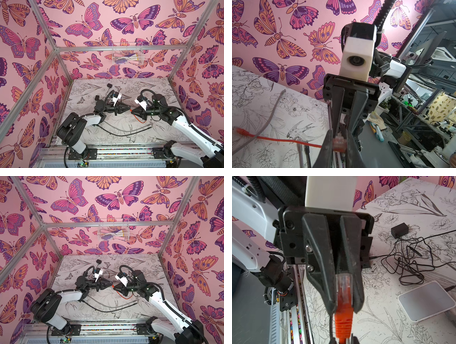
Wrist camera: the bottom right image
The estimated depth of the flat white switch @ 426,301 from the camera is 28.1 cm.
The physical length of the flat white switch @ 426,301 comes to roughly 10.6 cm.
